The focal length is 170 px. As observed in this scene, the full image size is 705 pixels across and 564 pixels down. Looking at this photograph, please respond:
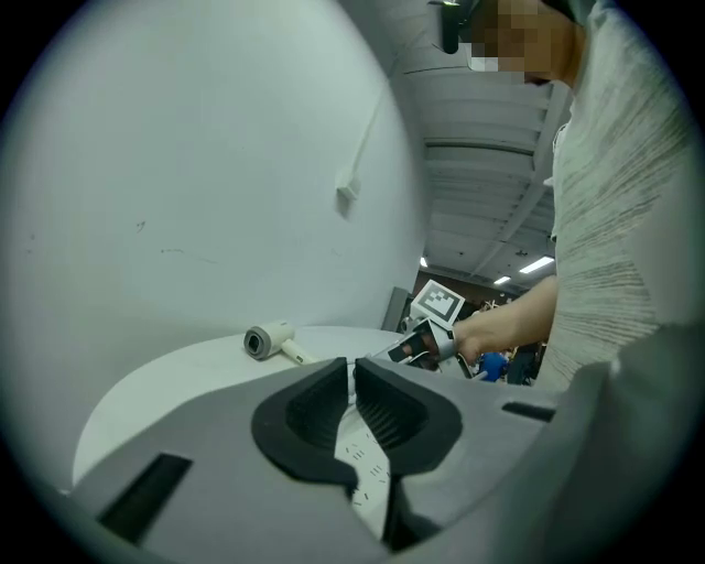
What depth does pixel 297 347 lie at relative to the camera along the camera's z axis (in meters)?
0.361

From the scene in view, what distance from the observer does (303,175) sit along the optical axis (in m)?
0.437

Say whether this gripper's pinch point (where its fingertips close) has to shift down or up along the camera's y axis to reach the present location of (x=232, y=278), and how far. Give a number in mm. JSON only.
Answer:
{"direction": "up", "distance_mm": 58}

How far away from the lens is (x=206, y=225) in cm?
27.4

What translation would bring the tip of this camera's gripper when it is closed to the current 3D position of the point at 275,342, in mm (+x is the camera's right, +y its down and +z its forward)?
(-177, 83, 226)

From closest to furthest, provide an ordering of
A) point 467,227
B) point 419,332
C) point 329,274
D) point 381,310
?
1. point 419,332
2. point 329,274
3. point 381,310
4. point 467,227

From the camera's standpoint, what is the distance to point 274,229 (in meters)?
0.418

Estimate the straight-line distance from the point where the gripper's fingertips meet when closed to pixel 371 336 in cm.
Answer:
67.8

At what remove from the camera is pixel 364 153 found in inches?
24.96

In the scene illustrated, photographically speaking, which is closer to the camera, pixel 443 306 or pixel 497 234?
pixel 443 306

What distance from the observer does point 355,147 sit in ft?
1.889

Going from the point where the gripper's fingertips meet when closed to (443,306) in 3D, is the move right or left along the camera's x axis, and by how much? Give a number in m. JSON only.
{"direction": "right", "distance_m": 0.121}

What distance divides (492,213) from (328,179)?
3.159 meters

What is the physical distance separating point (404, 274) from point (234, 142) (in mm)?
1705

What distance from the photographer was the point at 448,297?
0.744ft

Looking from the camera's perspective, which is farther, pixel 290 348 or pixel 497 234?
pixel 497 234

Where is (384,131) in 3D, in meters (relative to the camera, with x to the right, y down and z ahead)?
(0.175, -0.800, 0.711)

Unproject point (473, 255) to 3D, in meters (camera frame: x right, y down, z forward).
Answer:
(3.088, -0.645, 3.702)

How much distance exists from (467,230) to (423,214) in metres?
2.032

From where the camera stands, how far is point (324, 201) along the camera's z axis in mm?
537

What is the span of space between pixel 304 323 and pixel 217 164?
1.816 ft

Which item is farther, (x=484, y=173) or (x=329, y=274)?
(x=484, y=173)

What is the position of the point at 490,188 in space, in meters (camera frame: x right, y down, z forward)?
(1.968, -1.302, 1.791)

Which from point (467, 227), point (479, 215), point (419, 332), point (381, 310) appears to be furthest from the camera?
point (467, 227)

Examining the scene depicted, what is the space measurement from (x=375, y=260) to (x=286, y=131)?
0.783 metres

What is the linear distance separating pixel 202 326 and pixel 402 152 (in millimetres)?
1363

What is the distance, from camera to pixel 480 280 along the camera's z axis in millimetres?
4226
